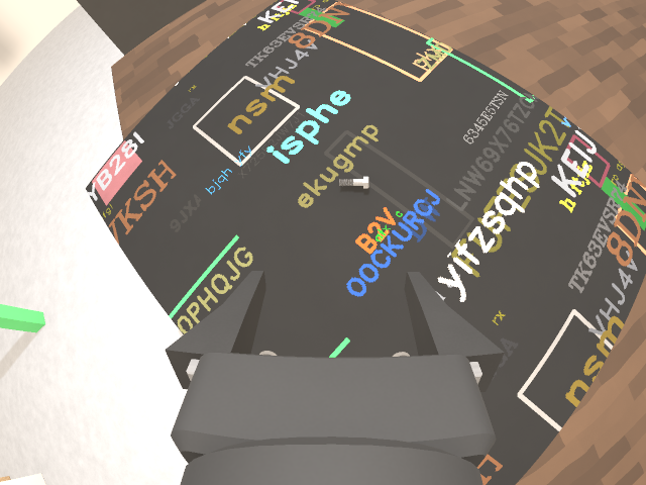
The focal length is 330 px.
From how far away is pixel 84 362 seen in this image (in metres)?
1.185

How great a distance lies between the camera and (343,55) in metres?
0.263

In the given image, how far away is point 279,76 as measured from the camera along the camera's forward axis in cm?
26.9

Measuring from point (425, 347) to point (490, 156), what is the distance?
0.170 m

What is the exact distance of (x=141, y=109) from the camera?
0.971 ft

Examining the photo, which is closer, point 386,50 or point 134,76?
point 386,50

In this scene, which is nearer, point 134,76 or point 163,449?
point 134,76

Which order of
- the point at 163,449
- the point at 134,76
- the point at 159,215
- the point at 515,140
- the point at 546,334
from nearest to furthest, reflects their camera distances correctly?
the point at 546,334 < the point at 515,140 < the point at 159,215 < the point at 134,76 < the point at 163,449

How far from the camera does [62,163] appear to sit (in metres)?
1.587

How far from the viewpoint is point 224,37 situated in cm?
30.3

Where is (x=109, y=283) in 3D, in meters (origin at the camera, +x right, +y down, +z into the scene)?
(-0.948, 0.182, 1.263)

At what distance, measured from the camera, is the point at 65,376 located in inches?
46.70

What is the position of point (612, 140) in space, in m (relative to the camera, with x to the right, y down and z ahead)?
(0.244, -0.086, 0.197)

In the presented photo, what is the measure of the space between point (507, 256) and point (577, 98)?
17.1cm

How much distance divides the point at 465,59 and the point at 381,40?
0.078 meters

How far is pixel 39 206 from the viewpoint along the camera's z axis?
60.42 inches

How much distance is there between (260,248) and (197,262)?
0.051 m
